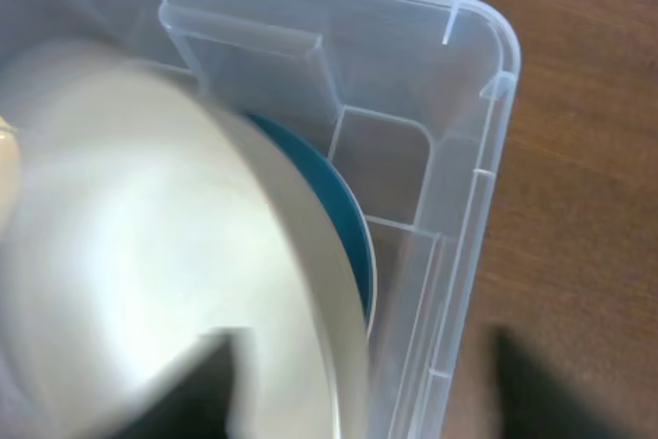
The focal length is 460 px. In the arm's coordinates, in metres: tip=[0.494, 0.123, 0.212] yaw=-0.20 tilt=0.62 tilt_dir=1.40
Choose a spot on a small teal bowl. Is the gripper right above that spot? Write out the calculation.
Small teal bowl: pixel (362, 252)
Where the gripper would land: (360, 296)
Error right in the image ≈ 0.002 m
Error up in the image ≈ 0.027 m
Image right, in the arm's axes = (cos(yaw), sin(yaw)) = (cos(-0.20), sin(-0.20)) = (0.980, -0.199)
Image up, in the arm's axes = (-sin(yaw), cos(yaw)) = (0.199, 0.980)
Move = error right × image right + error up × image up = 0.002 × (0.980, -0.199) + 0.027 × (0.199, 0.980) = (0.007, 0.026) m
Goal = tip + move = (0.494, 0.123) + (0.007, 0.026) = (0.501, 0.149) m
Length of the move = √(0.007² + 0.026²) = 0.027 m
Lined up (within 0.02 m)? 0.027 ≥ 0.02, so no
